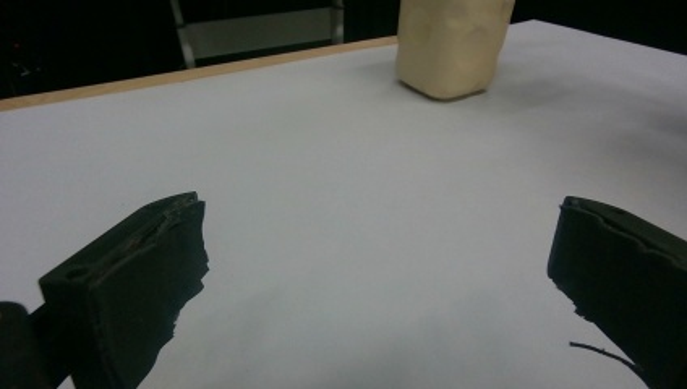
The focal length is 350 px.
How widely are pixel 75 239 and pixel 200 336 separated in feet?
0.35

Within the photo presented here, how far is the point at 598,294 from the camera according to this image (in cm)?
7.6

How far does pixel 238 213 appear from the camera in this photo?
21.8 centimetres

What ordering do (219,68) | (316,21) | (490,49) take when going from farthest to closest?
1. (316,21)
2. (219,68)
3. (490,49)

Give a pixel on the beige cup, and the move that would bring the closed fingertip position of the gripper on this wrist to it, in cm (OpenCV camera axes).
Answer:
[449,44], offset (8.4, -14.0, 19.5)

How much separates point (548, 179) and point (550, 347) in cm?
13.7

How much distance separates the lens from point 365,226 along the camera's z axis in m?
0.21

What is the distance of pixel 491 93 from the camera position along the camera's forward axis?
36.8cm

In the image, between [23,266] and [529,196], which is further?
[529,196]

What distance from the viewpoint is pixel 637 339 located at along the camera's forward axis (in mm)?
68

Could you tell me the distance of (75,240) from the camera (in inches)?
7.79

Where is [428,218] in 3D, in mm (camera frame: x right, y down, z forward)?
(52, 14, 216)

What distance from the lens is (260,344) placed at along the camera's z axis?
0.15m

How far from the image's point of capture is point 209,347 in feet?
0.49

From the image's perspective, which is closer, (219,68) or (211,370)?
(211,370)

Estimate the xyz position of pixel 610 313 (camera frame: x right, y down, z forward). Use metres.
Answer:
(0.056, 0.025, 0.074)

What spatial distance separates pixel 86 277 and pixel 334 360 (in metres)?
0.11

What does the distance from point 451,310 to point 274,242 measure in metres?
0.10
